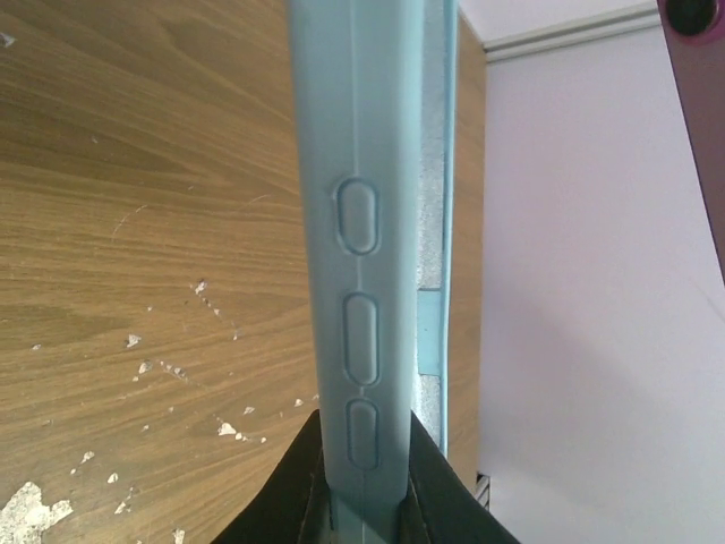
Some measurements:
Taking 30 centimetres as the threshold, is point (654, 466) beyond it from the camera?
Yes
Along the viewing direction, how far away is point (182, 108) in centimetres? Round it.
23
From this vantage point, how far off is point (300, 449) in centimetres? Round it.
7
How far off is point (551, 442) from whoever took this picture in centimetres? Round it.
71
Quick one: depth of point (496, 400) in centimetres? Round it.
75
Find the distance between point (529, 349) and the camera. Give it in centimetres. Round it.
72
